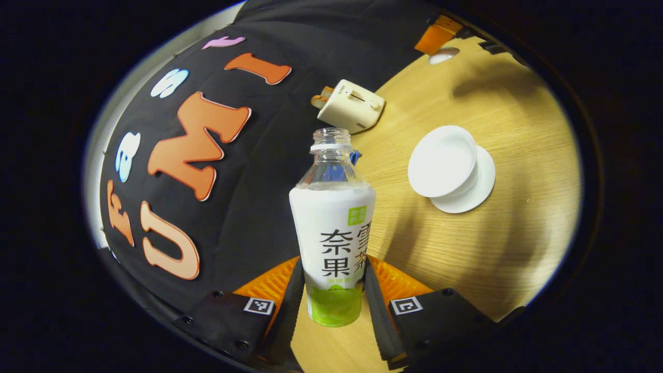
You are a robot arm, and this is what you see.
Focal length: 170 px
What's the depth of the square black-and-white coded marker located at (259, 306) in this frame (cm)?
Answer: 5.9 centimeters.
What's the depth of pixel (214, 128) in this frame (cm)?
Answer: 40.1 centimeters.
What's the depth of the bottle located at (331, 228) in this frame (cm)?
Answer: 9.1 centimeters.
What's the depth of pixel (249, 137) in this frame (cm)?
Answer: 45.6 centimeters.
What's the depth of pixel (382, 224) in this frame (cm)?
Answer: 23.1 centimeters.
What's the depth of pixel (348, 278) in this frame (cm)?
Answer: 10.2 centimeters.
